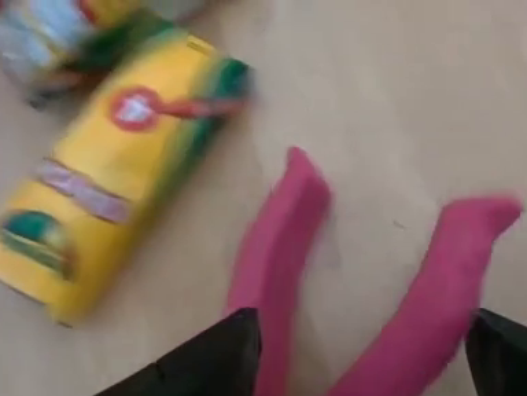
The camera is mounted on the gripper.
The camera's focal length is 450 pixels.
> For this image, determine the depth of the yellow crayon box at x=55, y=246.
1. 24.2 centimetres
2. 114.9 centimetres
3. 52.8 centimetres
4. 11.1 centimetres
4
